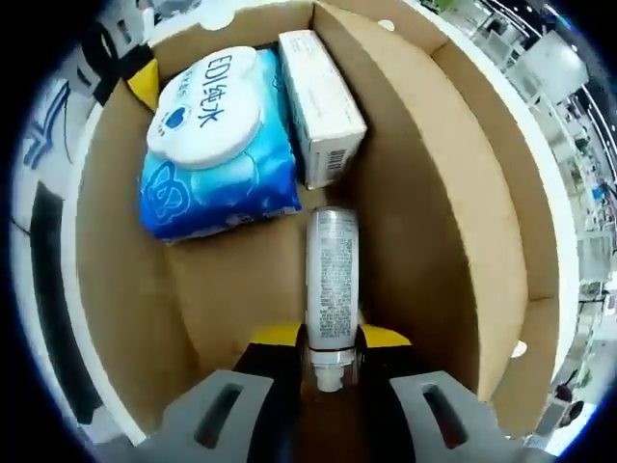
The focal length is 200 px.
A horizontal scan of the image sees the wipes pack before the white tube. At which edge, left or right, does the scan finish?
Right

Reading the scene right to left like a line of text, which comes first, the white tube or the wipes pack?
The white tube

